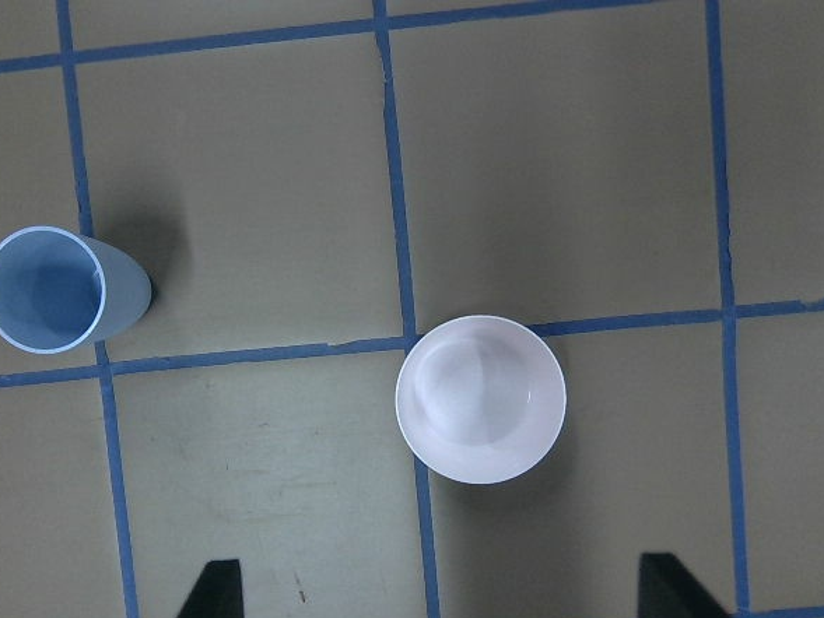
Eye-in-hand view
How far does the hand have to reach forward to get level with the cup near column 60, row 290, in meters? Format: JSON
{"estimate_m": 0.321}
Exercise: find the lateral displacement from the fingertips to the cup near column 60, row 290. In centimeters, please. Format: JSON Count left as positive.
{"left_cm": 25.3}
